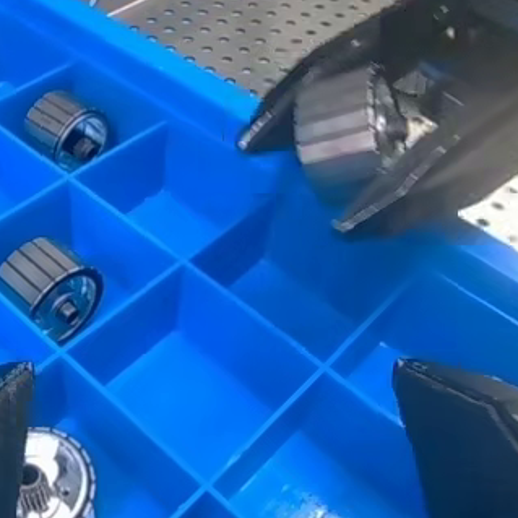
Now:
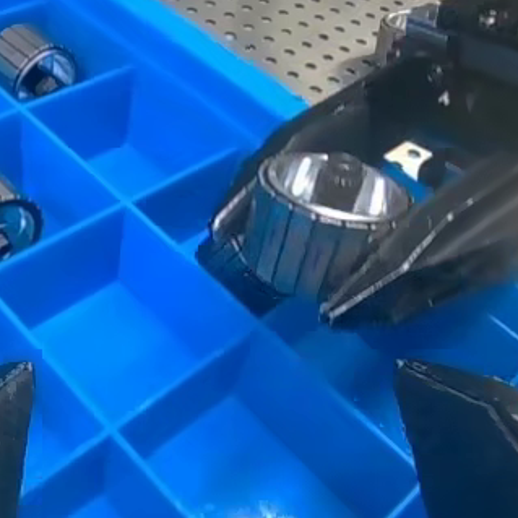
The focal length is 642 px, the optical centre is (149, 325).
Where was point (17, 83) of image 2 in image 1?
[57, 150]
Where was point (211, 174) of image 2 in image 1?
[255, 222]
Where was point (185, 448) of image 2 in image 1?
[266, 488]
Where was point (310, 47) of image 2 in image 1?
hidden
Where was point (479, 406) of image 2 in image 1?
on the gripper
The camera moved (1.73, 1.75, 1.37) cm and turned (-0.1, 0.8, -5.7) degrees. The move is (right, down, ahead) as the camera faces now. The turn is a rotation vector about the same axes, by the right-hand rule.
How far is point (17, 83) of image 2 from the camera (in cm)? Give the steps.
In image 1: (57, 150)
Lens distortion: small
With the camera's turn undone = (57, 150) rotated by (0.1, -0.8, 5.7) degrees = (66, 140)
Parallax in y = 140 - 83 = 57 px
Pixels from centre = 140 - 325 = -185 px
Depth = (focal length · move down - pixels from centre · move ahead) / parallax = (642 · 1.75 - (-185) · 1.37) / 57 = (1123.5 - (-253.45)) / 57 = 1376.95 / 57 = 24.2 cm
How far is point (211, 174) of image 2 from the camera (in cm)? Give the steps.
In image 1: (255, 222)
Lens distortion: small
With the camera's turn undone = (255, 222) rotated by (0.1, -0.8, 5.7) degrees = (256, 232)
Parallax in y = 232 - 174 = 58 px
Pixels from centre = 232 - 325 = -93 px
Depth = (focal length · move down - pixels from centre · move ahead) / parallax = (642 · 1.75 - (-93) · 1.37) / 58 = (1123.5 - (-127.41)) / 58 = 1250.91 / 58 = 21.6 cm
